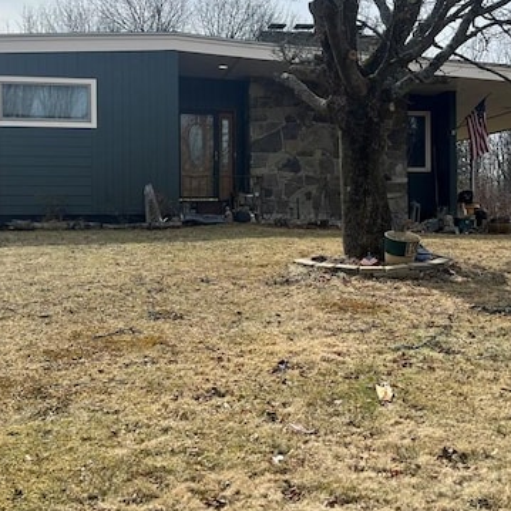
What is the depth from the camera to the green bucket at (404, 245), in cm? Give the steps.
Edge pixels: (383, 244), (420, 244)
True size across the view: about 30.9 cm
Size in the image = 420 - 383 = 37 px
Focal length: about 630 px
Depth = focal length * true size / size in the image = 630 * 30.9 / 37 = 526.1 cm
